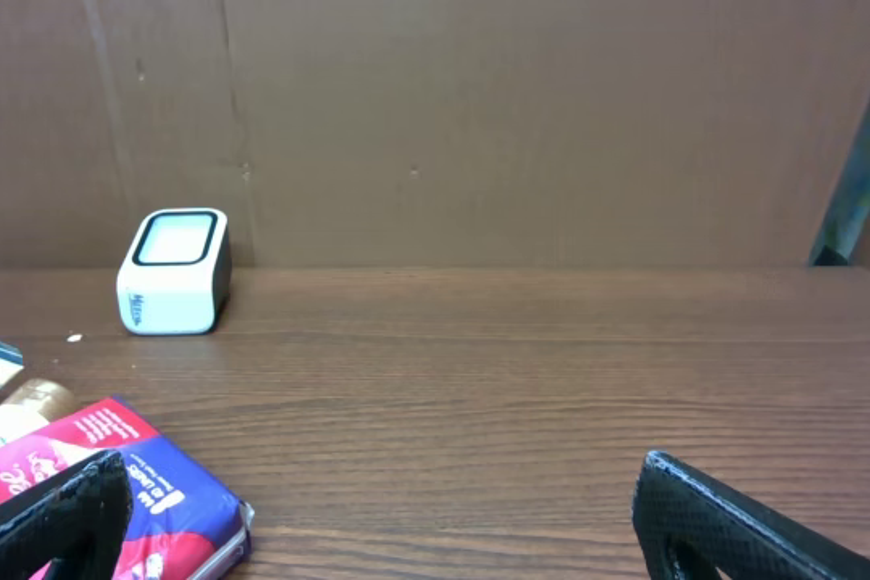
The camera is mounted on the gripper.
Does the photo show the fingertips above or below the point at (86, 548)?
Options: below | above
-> above
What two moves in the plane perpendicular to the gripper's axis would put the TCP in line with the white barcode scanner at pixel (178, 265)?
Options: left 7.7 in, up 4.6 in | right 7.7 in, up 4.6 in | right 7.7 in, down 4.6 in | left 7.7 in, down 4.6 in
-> left 7.7 in, down 4.6 in
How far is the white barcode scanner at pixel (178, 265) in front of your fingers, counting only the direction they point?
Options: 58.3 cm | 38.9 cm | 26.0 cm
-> 38.9 cm
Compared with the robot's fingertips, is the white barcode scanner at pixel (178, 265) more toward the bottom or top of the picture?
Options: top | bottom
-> top
